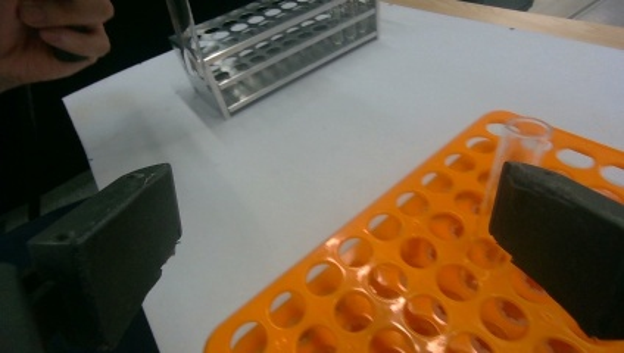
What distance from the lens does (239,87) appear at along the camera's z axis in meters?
0.36

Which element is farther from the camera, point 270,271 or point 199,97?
point 199,97

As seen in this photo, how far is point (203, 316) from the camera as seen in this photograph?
0.21 m

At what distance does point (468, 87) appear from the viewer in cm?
33.0

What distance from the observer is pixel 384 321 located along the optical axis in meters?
0.14

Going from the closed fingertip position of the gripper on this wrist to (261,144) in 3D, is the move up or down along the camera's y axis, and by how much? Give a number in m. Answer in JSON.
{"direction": "up", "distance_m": 0.038}

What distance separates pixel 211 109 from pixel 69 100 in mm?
254

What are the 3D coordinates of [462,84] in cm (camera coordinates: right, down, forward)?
(16.0, -9.7, 33.6)

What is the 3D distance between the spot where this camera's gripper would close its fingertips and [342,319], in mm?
70

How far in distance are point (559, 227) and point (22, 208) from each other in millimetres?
1585

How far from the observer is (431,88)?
0.34 m

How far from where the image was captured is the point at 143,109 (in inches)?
16.23

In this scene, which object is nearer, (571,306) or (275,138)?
(571,306)

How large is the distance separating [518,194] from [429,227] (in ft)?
0.33

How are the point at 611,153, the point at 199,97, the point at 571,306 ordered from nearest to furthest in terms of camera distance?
the point at 571,306, the point at 611,153, the point at 199,97

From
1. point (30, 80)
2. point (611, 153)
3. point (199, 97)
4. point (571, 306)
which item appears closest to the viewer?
point (571, 306)

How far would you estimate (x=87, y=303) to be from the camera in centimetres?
5.8

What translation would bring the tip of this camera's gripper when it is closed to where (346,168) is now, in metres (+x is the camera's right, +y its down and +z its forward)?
(0.022, -0.013, 0.167)

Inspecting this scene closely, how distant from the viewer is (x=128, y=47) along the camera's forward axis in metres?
0.95

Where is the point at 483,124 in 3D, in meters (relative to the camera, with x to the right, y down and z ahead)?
(0.118, -0.036, 0.219)

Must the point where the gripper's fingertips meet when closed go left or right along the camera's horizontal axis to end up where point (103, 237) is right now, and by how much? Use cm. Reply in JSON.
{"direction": "left", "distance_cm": 4.9}

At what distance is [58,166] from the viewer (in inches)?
46.64

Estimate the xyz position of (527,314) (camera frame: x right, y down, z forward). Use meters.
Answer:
(0.091, 0.058, 0.133)

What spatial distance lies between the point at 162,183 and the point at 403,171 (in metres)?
0.22

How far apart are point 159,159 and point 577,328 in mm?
345

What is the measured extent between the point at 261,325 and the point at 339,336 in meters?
0.04

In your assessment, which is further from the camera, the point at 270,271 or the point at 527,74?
the point at 527,74
